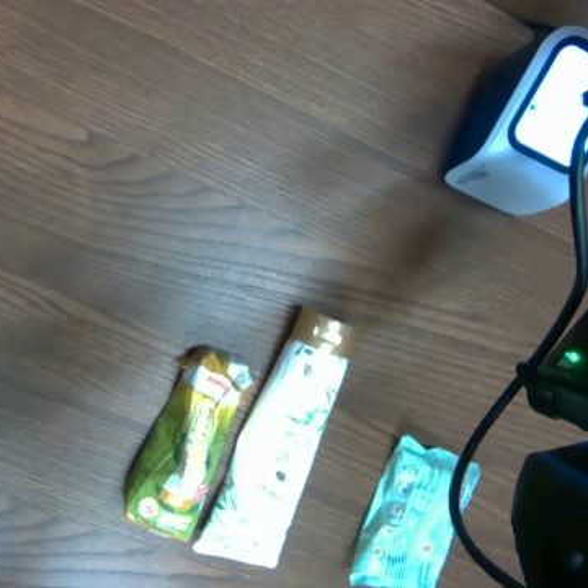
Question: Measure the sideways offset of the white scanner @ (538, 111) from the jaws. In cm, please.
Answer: Around 23.1 centimetres to the right.

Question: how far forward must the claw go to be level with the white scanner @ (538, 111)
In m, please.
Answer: Estimated 0.341 metres.

